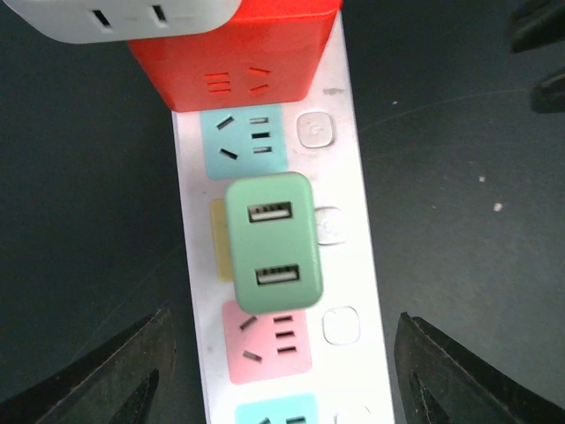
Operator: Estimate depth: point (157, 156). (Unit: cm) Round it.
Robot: ~17 cm
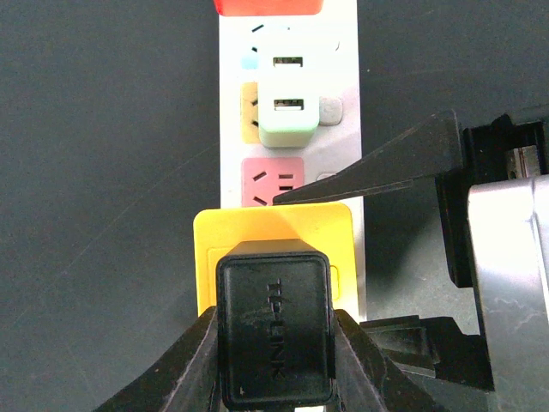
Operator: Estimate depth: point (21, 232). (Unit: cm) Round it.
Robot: ~21 cm
